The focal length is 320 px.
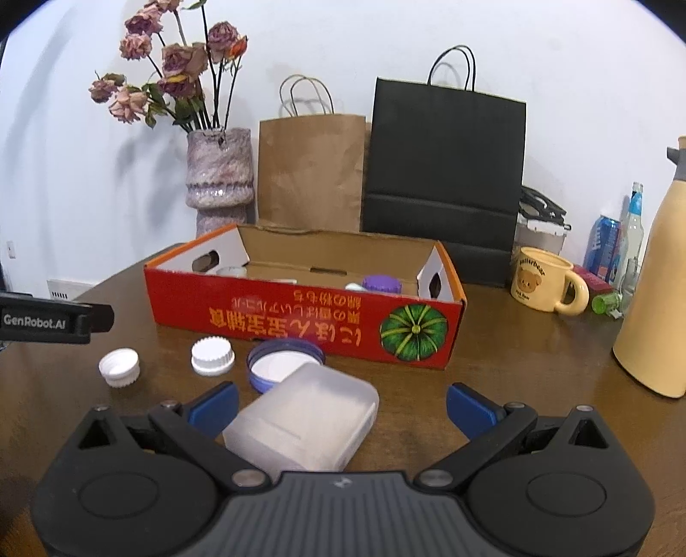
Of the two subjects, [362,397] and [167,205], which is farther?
[167,205]

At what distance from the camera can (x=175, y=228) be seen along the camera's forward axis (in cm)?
67.6

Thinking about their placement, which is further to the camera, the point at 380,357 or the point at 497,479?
the point at 380,357

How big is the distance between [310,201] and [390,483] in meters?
0.54

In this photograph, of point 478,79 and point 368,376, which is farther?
point 478,79

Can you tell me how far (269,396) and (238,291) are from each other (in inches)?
5.12

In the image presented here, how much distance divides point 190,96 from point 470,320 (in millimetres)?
551

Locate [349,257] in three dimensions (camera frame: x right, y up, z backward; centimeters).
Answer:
(0.7, 8.1, -48.8)

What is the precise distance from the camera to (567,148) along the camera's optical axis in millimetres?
471

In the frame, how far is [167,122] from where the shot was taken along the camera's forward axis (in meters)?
0.56

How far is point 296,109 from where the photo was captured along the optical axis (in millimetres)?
531

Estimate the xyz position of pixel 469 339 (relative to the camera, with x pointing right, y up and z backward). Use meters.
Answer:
(0.141, -0.034, -0.340)

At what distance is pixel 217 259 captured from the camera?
1.414 feet

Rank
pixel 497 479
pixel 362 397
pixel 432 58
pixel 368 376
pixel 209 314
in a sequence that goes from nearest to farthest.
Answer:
pixel 497 479, pixel 362 397, pixel 368 376, pixel 209 314, pixel 432 58

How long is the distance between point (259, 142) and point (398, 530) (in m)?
0.63

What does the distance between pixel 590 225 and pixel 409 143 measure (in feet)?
1.49

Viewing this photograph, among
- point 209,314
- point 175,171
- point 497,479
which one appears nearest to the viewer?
point 497,479

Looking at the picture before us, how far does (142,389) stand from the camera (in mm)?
230

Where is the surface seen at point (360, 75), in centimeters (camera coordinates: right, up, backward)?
(3.1, 44.4, -48.5)

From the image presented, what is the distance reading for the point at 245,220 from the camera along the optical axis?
0.59 meters

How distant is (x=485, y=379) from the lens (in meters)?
0.28

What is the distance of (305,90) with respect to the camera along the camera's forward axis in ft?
1.68

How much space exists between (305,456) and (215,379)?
14.3cm
